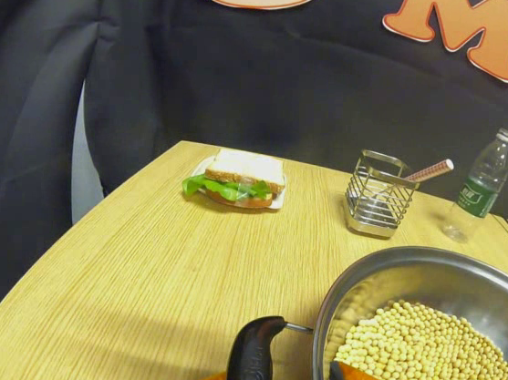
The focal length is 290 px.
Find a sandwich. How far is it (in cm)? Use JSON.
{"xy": [242, 179], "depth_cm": 35.7}
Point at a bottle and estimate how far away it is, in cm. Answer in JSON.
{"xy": [492, 162], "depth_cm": 36.6}
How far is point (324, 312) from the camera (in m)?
0.154
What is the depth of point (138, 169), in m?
0.695
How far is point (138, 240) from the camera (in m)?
0.274
